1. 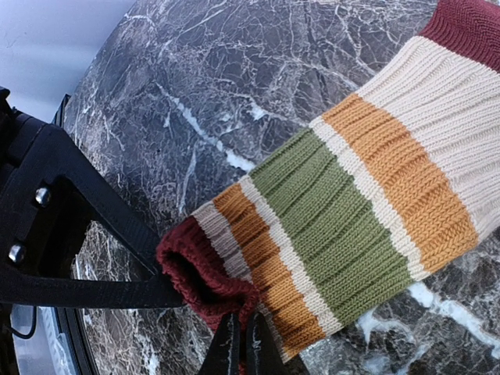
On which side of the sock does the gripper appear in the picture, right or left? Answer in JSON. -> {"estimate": "left"}
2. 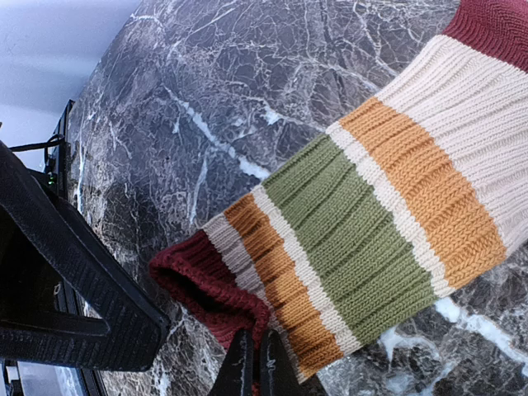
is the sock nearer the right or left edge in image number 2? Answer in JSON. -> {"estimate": "right"}
